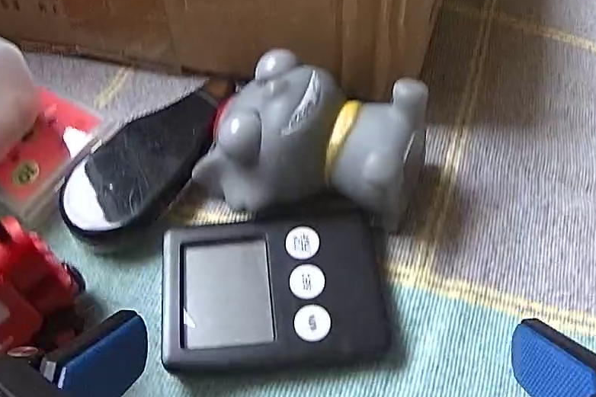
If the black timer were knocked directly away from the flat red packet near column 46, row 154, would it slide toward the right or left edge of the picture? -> right
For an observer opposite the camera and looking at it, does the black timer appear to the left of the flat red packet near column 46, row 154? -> yes
